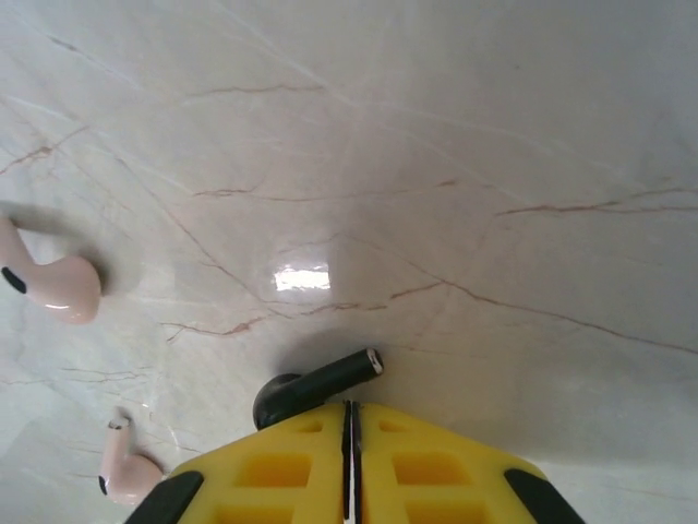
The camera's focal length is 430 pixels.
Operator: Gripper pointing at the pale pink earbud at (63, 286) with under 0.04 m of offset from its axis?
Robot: Nope.
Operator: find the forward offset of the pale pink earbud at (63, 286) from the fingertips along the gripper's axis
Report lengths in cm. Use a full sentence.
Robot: The axial distance from the jaws to the pale pink earbud at (63, 286) is 1.2 cm.
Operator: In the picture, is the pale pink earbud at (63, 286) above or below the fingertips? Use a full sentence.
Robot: The pale pink earbud at (63, 286) appears above the fingertips in the picture.
